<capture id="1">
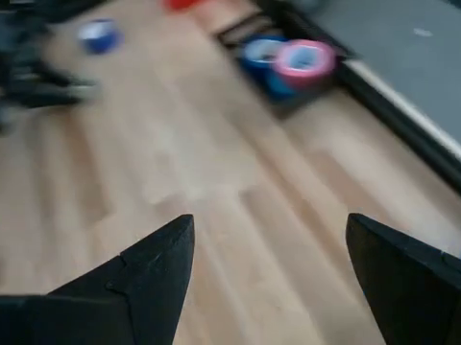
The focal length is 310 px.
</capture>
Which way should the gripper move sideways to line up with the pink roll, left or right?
Right.

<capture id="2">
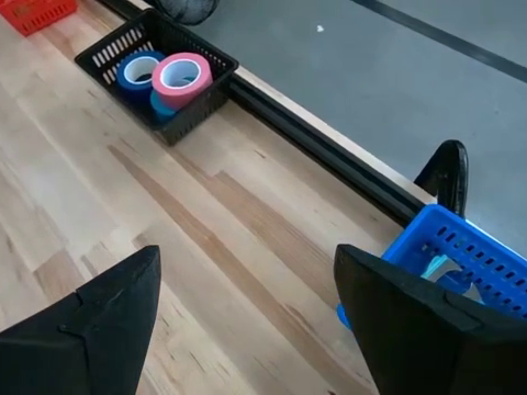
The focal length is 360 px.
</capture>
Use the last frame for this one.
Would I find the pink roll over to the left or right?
Left.

